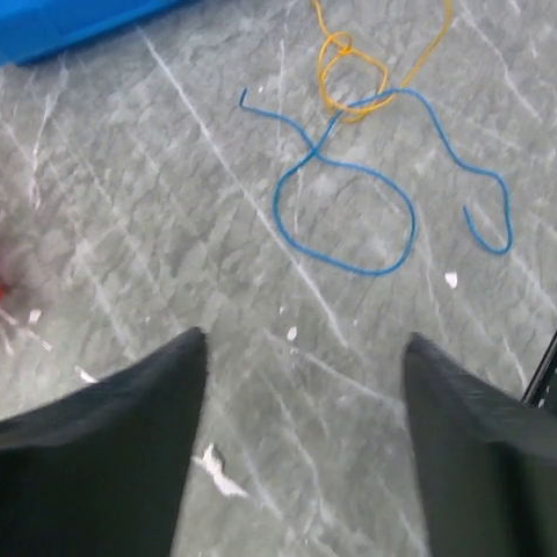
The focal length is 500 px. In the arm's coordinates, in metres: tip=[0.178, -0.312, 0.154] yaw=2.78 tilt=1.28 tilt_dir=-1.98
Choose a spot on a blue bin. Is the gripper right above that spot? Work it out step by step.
Blue bin: pixel (21, 29)
Spot straight below the gripper: (279, 407)
Offset right in the picture ≈ -0.160 m
Offset up in the picture ≈ 0.198 m
Picture right, in the arm's axes = (cos(yaw), sin(yaw)) = (cos(2.78), sin(2.78)) = (-0.935, 0.354)
Picture up, in the arm's axes = (-sin(yaw), cos(yaw)) = (-0.354, -0.935)
Move = offset right × picture right + offset up × picture up = -0.160 × (-0.935, 0.354) + 0.198 × (-0.354, -0.935) = (0.080, -0.242) m
Goal = tip + move = (0.178, -0.312) + (0.080, -0.242) = (0.258, -0.554) m
Distance to move = √(0.080² + (-0.242)²) = 0.255 m
Lined up (within 0.02 m)? 0.255 ≥ 0.02, so no
